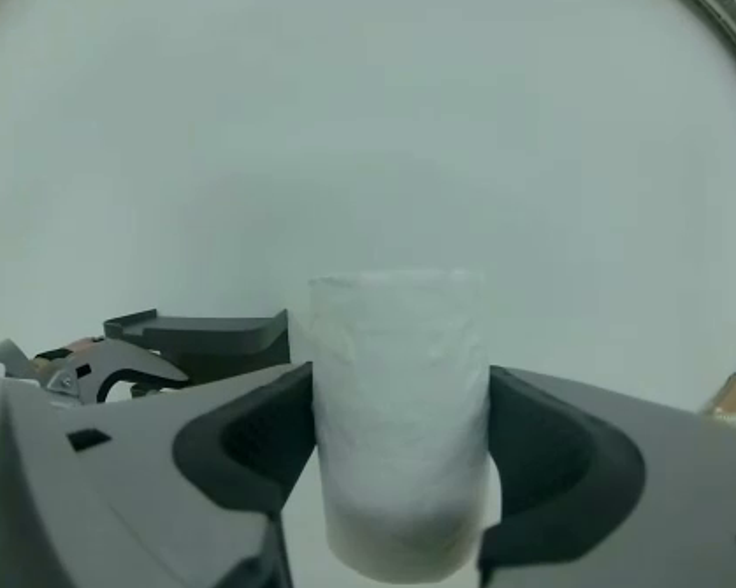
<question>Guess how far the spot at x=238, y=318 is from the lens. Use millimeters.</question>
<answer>Depth: 295 millimeters.</answer>
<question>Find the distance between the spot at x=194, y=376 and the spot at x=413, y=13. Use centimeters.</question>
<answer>The distance is about 58.8 centimeters.</answer>
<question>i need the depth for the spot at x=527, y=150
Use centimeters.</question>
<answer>Somewhere near 29.9 centimeters.</answer>
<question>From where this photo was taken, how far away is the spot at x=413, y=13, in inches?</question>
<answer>The camera is 10.4 inches from the spot at x=413, y=13.</answer>
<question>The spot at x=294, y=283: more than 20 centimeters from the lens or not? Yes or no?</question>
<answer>Yes.</answer>
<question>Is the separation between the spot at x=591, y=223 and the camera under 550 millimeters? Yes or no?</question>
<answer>Yes.</answer>
